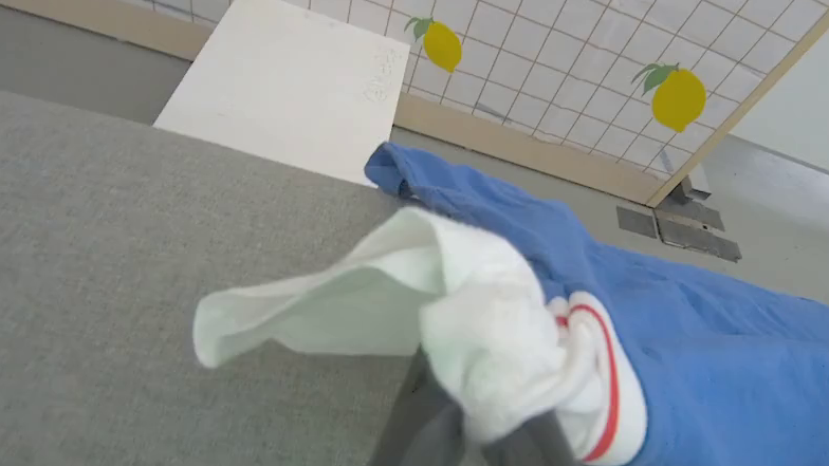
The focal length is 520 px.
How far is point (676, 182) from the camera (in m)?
0.841
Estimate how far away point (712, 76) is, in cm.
68.3
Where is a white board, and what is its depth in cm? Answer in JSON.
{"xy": [288, 88], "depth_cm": 57.3}
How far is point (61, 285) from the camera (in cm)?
17.8
